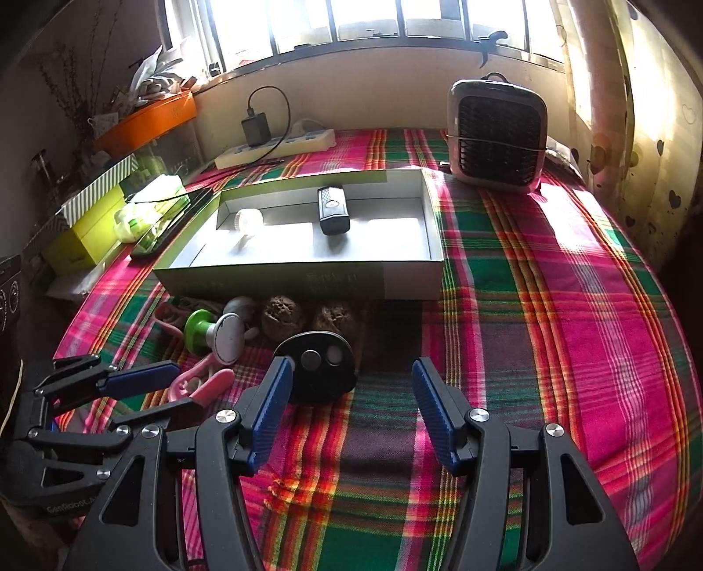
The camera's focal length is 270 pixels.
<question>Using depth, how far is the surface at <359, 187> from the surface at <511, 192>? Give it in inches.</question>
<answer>7.4</answer>
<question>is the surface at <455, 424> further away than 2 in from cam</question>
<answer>yes</answer>
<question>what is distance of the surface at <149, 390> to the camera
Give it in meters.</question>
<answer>0.131</answer>
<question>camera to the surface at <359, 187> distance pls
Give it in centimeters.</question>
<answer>27.4</answer>
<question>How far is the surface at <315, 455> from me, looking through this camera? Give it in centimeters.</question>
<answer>12.4</answer>
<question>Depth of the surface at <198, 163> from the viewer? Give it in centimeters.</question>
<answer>56.4</answer>
